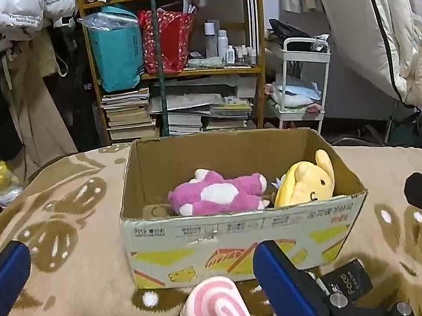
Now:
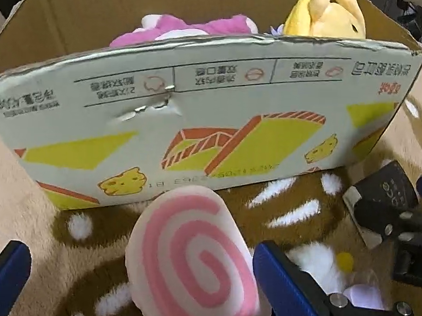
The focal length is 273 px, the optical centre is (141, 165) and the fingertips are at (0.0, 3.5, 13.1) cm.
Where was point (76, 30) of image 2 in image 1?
[153, 174]
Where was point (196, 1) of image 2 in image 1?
[231, 160]
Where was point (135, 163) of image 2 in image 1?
[191, 264]
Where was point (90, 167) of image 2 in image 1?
[167, 264]
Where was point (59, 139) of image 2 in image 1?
[158, 249]
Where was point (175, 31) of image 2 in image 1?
[216, 184]
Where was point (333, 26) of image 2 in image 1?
[308, 183]
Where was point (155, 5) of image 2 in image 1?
[204, 163]
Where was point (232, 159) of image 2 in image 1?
[242, 265]
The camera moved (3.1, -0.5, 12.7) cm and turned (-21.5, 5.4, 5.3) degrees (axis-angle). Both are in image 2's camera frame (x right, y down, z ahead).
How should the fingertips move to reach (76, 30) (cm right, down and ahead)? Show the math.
Match in image 1: (153, 174)
Lens distortion: too large to triangulate
Estimated depth ≈ 20.5 cm
Right of the camera ≈ -5.4 cm
Down from the camera ≈ -11.4 cm
Offset = (right, down, depth) - fingertips = (-5.4, -11.4, 20.5) - (0.0, 3.5, 13.1) = (-5.4, -14.9, 7.4) cm
Between the fingers? no
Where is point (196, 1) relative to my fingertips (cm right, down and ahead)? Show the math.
Match in image 1: (231, 160)
Lens distortion: too large to triangulate
Estimated depth ≈ 19.2 cm
Right of the camera ≈ 4.6 cm
Down from the camera ≈ -13.6 cm
Offset = (right, down, depth) - fingertips = (4.6, -13.6, 19.2) - (0.0, 3.5, 13.1) = (4.6, -17.1, 6.1) cm
Between the fingers? no
